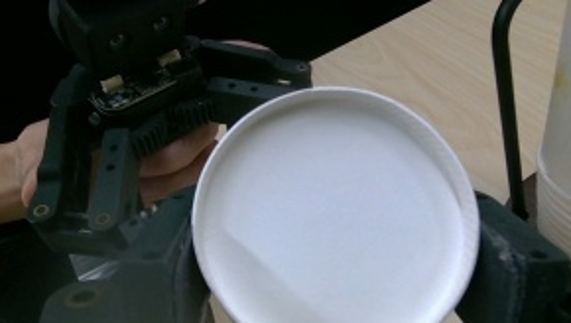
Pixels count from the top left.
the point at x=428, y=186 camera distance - 82 millimeters
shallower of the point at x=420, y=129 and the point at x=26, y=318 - the point at x=420, y=129
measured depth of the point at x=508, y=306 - 72 millimeters
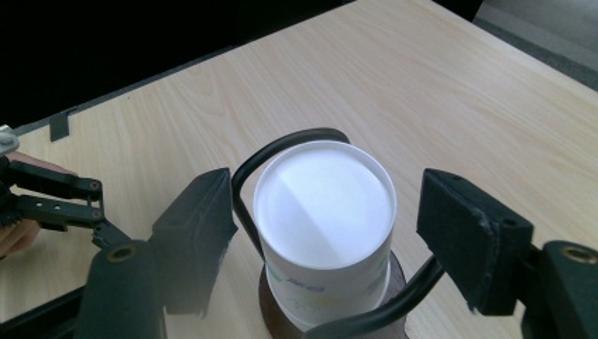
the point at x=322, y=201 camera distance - 123 millimeters
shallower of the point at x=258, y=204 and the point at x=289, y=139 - the point at x=258, y=204
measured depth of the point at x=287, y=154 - 133 millimeters
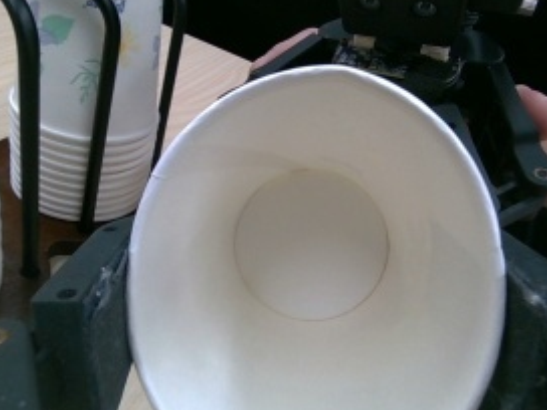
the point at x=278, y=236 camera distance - 115 millimeters
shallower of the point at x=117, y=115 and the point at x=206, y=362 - the point at x=206, y=362
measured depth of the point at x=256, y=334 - 105 millimeters
